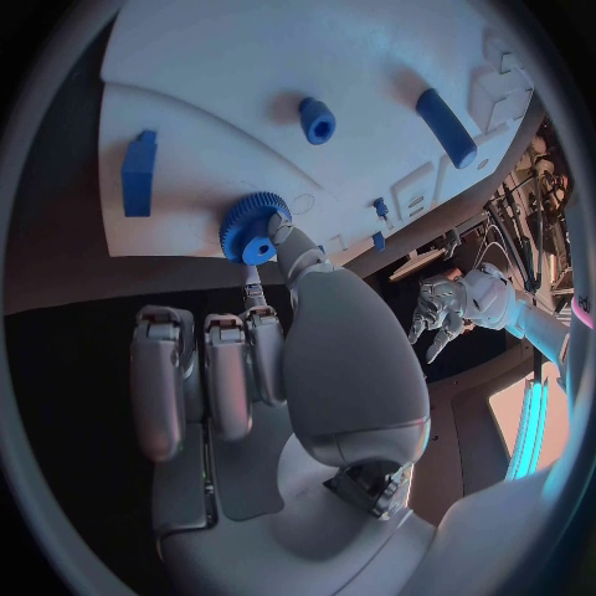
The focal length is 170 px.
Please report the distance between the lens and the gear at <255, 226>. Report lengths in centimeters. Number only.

11.4

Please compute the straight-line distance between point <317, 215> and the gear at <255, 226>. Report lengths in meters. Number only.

0.071

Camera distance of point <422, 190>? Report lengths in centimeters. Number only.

15.2

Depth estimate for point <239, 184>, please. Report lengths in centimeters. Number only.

9.4

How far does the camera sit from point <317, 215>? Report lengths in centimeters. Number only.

15.8

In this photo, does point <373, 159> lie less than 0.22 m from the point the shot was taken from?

Yes.

